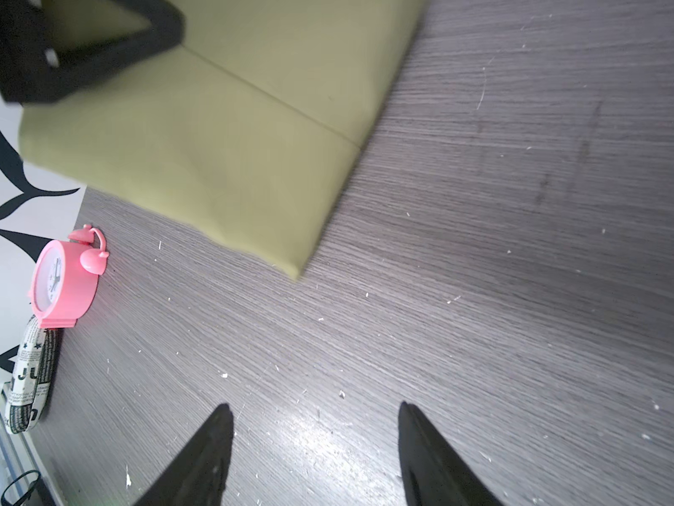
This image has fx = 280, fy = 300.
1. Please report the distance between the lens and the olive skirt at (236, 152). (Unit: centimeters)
Close to 18.1 cm.
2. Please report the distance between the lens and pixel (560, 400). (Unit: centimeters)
Close to 16.0 cm.
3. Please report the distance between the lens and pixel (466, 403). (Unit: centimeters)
Close to 17.7 cm.
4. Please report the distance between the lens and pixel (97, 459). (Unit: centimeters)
Close to 32.0 cm.
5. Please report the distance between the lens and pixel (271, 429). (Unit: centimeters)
Close to 22.9 cm.
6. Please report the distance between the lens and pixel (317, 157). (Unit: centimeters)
Close to 20.7 cm.
